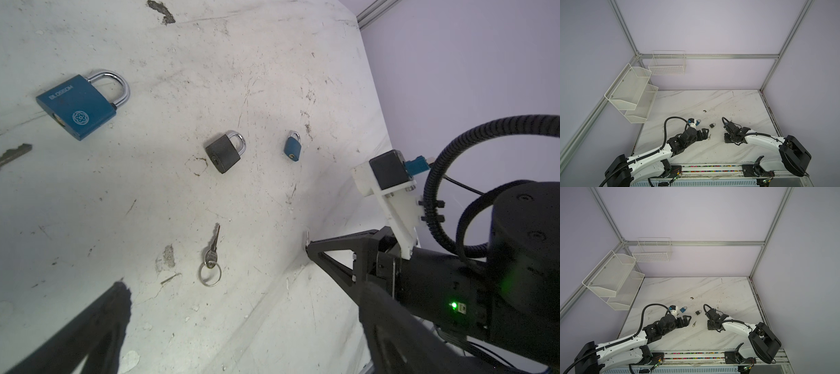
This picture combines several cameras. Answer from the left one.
The horizontal and vertical correction to target the large blue padlock located at (78, 106) is 13 cm to the left and 5 cm up.
The along-axis distance from the fingertips to the small blue padlock located at (292, 147) works out to 24 cm.
For the fingertips to be even with the large blue padlock located at (78, 106), the arm must advance 12 cm.
Along the tool axis, the black padlock located at (225, 152) sits beyond the tool tip by 17 cm.
